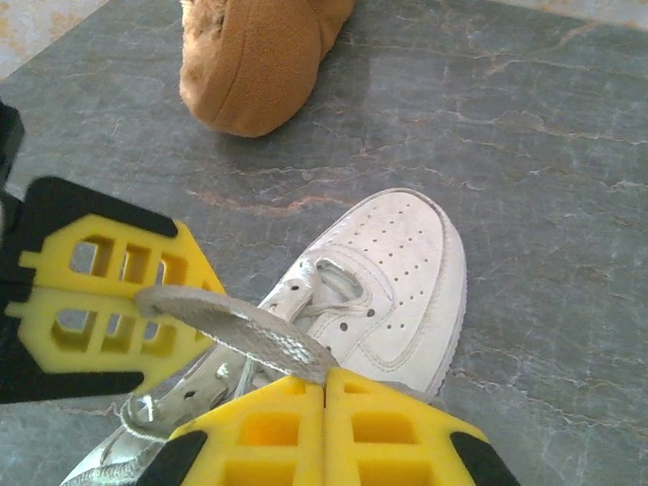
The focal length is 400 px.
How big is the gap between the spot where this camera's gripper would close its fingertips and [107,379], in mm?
60

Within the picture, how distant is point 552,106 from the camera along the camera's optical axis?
0.297 m

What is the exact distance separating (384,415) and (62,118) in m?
0.481

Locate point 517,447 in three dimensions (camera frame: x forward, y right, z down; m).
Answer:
(0.197, 0.095, 0.104)

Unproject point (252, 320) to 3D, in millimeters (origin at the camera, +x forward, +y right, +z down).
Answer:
(94, -18, 19)

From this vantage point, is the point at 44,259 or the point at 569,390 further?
the point at 569,390

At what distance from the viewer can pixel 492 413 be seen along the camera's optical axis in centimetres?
20.6

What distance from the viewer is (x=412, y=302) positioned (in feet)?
0.634

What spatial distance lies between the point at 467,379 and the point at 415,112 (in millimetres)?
208

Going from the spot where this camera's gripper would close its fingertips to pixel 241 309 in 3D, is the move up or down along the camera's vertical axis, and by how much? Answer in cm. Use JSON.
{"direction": "up", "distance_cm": 1.8}

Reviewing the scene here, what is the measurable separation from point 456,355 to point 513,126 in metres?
0.180

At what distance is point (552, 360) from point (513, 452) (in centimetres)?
5.2

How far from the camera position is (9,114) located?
118 millimetres

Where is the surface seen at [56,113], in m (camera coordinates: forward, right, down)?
(0.424, -0.294, -0.136)

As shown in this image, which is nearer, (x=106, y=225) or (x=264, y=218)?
(x=106, y=225)

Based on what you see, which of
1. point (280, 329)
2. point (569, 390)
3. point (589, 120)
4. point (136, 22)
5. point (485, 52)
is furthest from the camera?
point (136, 22)

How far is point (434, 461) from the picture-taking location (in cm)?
5.8

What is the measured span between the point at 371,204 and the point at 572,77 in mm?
216

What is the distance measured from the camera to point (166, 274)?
0.128 metres

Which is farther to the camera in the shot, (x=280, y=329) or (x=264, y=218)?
(x=264, y=218)

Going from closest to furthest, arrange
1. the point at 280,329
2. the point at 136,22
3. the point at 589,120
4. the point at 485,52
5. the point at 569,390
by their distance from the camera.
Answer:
the point at 280,329
the point at 569,390
the point at 589,120
the point at 485,52
the point at 136,22

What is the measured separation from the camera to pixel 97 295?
10.2cm

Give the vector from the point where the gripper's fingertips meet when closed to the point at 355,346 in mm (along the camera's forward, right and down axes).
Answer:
(86, 12, 13)

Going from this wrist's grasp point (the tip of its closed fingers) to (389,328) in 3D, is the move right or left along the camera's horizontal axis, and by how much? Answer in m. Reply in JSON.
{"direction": "right", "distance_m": 0.028}

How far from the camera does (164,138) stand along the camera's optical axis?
36.8cm

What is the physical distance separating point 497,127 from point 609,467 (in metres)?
0.223

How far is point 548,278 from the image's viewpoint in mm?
235
